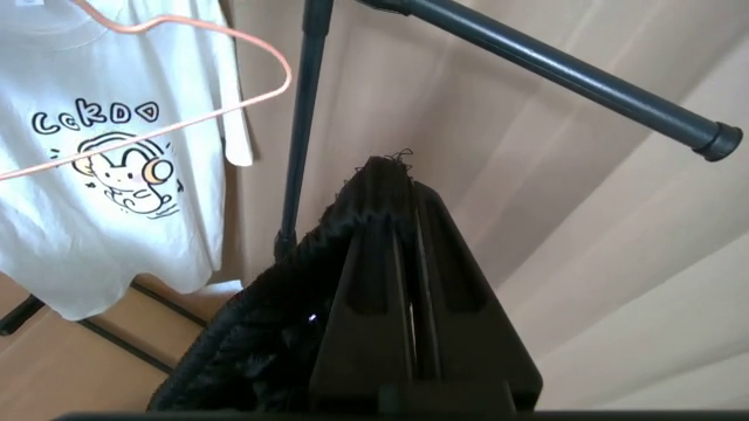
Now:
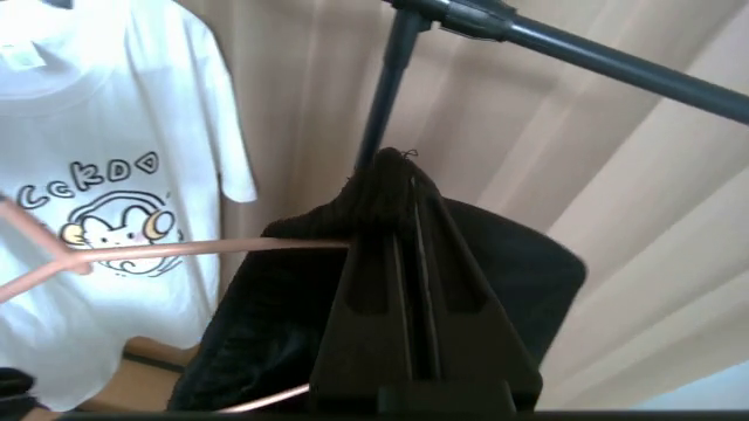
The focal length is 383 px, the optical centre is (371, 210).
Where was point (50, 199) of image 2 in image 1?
[61, 128]
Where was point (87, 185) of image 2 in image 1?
[91, 121]
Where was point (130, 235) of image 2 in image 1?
[130, 175]
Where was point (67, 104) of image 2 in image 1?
[72, 45]
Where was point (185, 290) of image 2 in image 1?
[182, 237]
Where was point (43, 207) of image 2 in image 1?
[55, 135]
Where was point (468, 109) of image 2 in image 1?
[459, 102]
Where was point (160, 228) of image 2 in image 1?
[159, 175]
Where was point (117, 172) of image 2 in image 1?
[119, 115]
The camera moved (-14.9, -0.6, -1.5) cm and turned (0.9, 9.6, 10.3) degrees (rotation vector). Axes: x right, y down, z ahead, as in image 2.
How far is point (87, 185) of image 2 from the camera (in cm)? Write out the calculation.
Match in image 1: (91, 121)
Lens distortion: small
With the camera's turn undone = (91, 121) rotated by (-0.9, -9.6, -10.3) degrees = (-35, 179)
Shift in x = -35 - 87 = -122 px
Pixels from centre = -35 - 371 = -406 px
Depth = (focal length * move right - pixels from centre * move ahead) / shift = (383 * (-14.9) - (-406) * (-1.5)) / (-122) = (-5706.7 - 609) / (-122) = -6315.7 / (-122) = 51.8 cm
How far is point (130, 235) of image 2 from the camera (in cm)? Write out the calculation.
Match in image 1: (130, 175)
Lens distortion: small
With the camera's turn undone = (130, 175) rotated by (-0.9, -9.6, -10.3) degrees = (27, 233)
Shift in x = 27 - 130 = -103 px
Pixels from centre = 27 - 371 = -344 px
Depth = (focal length * move right - pixels from centre * move ahead) / shift = (383 * (-14.9) - (-344) * (-1.5)) / (-103) = (-5706.7 - 516) / (-103) = -6222.7 / (-103) = 60.4 cm
